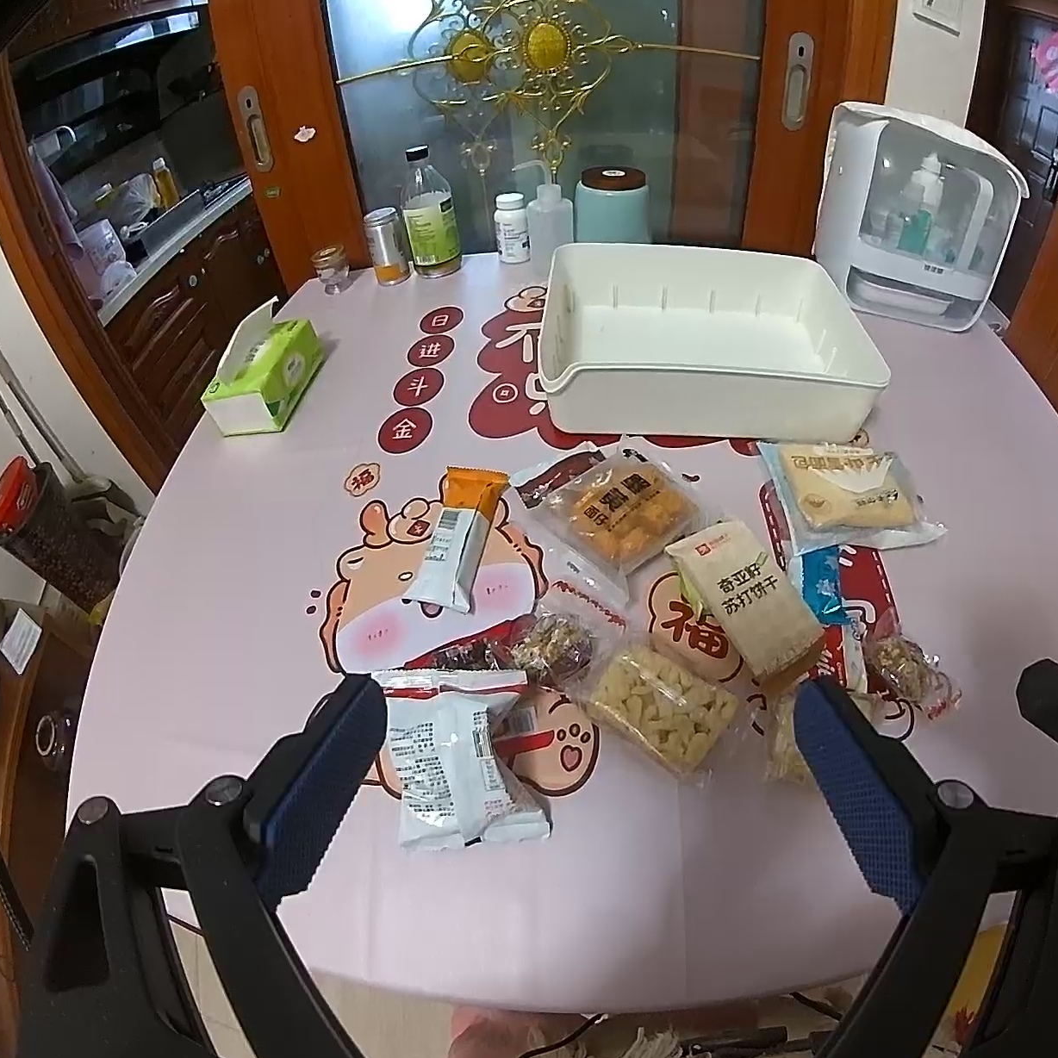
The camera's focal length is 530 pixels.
If you swept your gaze across the photo from one side edge to the other, which edge, left or right, should you start from to reach the beige cracker pack @ (747, 593) as late as possible? Left.
From the camera's viewpoint, on which side of the beige cracker pack @ (747, 593) is the white packet @ (460, 765) located: left or right? Left.
With the gripper at the image centre, which of its sides is less likely to bump the green tissue box @ (264, 373), left or right? Right.
To touch the orange bar, would the camera have to travel farther than the white packet @ (460, 765) is from it? Yes.
Pushing a blind up over this picture from the bottom, which disappears first: the yellow pastry pack @ (621, 511) or the white packet @ (460, 765)? The white packet.
Suppose something hits the yellow pastry pack @ (621, 511) on the side opposite the orange bar. Does the yellow pastry pack @ (621, 511) move left or right in the image? Left.
